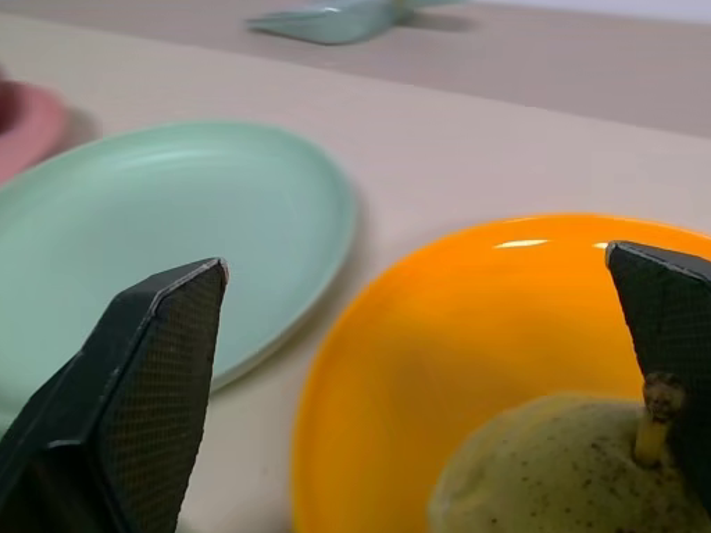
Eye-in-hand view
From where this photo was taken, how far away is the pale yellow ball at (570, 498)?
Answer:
About 9 cm from the camera.
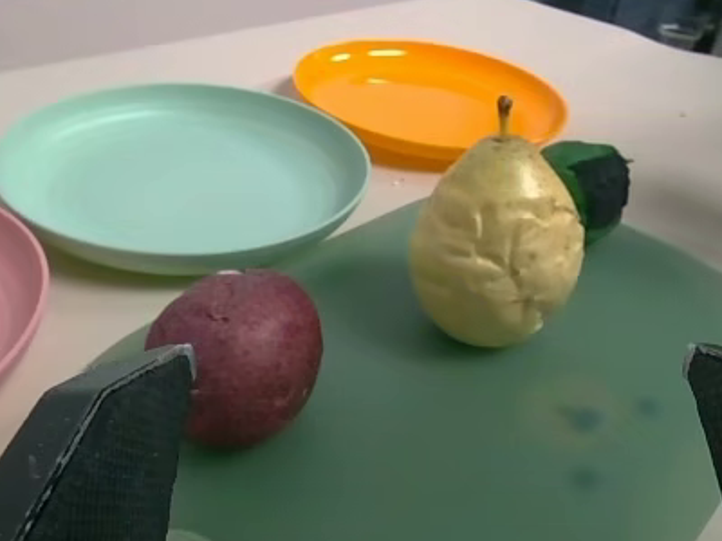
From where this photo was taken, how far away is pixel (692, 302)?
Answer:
About 35 cm from the camera.
